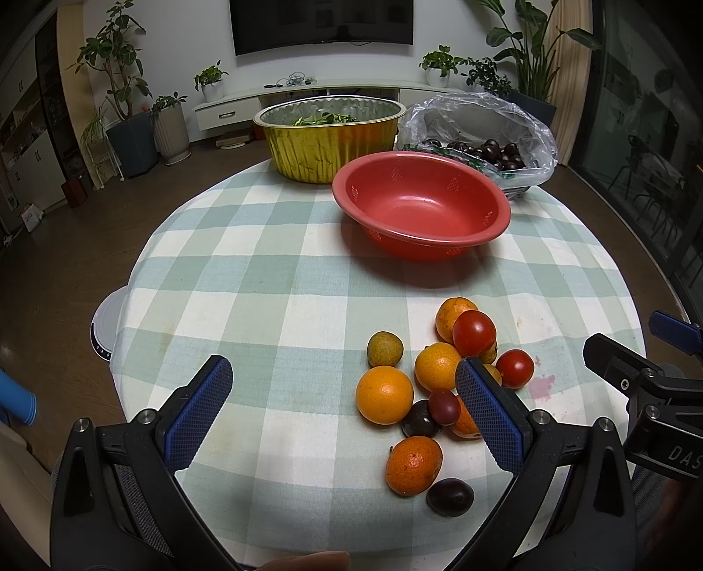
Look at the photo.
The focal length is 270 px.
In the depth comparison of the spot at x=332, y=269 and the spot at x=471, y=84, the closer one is the spot at x=332, y=269.
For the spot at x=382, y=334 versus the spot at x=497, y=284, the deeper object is the spot at x=497, y=284.
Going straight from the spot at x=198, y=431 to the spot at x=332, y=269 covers 8 in.
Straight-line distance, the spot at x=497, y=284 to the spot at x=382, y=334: 6 in.
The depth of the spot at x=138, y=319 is 9 in.
